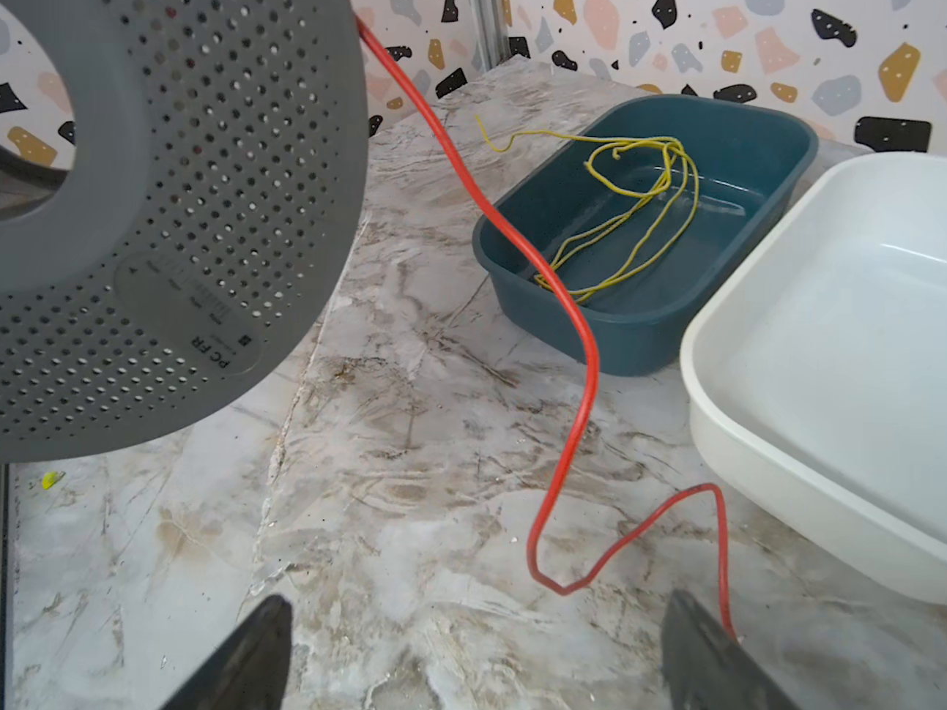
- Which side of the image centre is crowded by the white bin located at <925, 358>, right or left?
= right
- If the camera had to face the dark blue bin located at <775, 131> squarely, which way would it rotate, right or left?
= right
